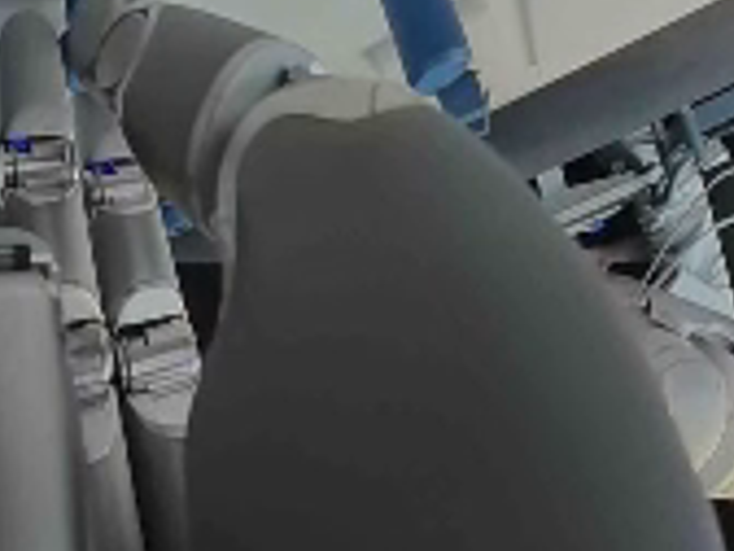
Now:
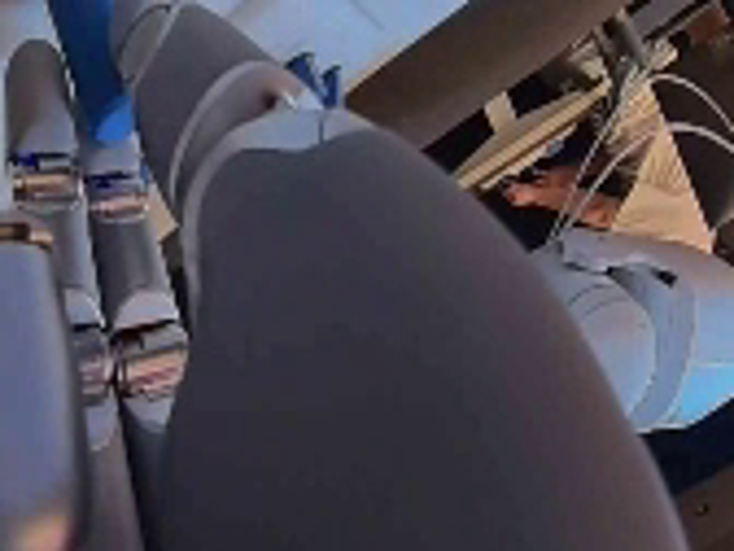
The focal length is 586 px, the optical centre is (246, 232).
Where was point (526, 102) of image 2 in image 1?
[579, 175]
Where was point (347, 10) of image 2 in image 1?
[518, 38]
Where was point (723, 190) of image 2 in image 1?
out of view
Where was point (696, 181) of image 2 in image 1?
out of view
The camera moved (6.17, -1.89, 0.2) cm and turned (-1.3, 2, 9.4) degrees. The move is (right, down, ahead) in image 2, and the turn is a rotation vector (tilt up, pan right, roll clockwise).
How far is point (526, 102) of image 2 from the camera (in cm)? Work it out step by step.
Same point in image 1: (579, 175)
Lens distortion: too large to triangulate
Depth by eye ≈ 155.6 cm
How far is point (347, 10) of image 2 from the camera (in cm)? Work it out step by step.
Same point in image 1: (518, 38)
Lens distortion: too large to triangulate
Depth by eye ≈ 25.6 cm
